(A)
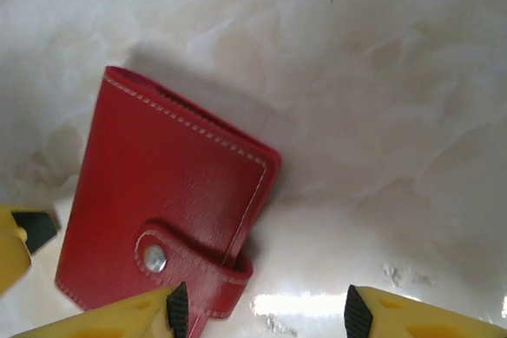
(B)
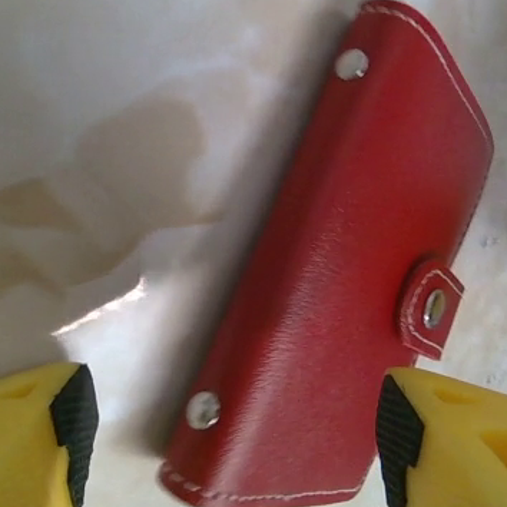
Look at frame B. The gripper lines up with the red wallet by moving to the right.
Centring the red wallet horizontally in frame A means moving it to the right.
